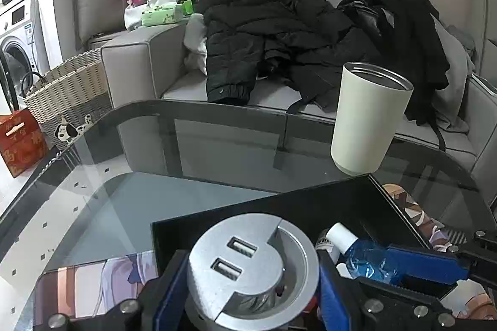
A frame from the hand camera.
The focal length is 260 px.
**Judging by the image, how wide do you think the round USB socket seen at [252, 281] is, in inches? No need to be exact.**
about 2 inches

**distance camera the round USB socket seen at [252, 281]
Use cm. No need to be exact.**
about 10 centimetres

